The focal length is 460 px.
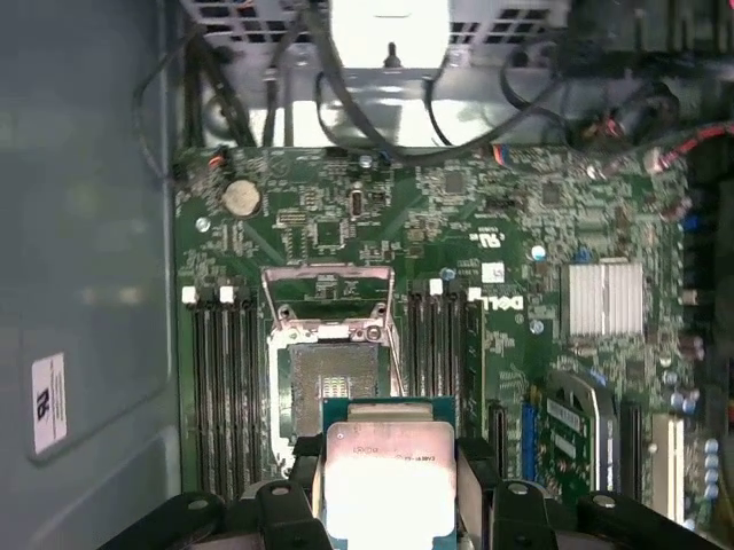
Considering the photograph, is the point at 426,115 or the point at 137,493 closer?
the point at 137,493

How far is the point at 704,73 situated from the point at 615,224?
92 mm

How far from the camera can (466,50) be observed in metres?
0.280

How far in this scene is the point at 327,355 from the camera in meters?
0.265

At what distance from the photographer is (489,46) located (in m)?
0.275

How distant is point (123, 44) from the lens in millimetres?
209

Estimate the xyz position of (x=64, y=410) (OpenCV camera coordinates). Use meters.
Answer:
(-0.110, 0.047, 0.163)

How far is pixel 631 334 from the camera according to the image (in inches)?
10.72

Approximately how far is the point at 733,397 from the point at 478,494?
0.235 metres

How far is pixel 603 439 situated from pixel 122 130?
0.261m

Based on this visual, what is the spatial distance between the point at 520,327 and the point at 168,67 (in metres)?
0.255

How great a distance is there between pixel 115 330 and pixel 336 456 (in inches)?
4.79

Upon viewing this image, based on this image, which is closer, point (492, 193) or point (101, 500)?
point (101, 500)

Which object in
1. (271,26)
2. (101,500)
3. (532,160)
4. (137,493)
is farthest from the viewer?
(532,160)

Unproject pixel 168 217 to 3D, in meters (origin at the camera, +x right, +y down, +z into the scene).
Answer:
(-0.114, -0.036, 0.259)

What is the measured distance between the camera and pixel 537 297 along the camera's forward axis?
27.3 cm

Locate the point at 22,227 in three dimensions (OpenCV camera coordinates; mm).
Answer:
(-108, -17, 140)

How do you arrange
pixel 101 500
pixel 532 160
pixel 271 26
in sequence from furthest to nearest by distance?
pixel 532 160, pixel 271 26, pixel 101 500

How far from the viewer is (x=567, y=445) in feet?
0.731

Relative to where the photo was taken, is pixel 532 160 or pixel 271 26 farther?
pixel 532 160

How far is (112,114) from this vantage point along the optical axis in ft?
0.653

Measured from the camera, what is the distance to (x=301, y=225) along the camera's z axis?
26.7cm

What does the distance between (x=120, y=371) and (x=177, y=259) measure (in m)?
0.081
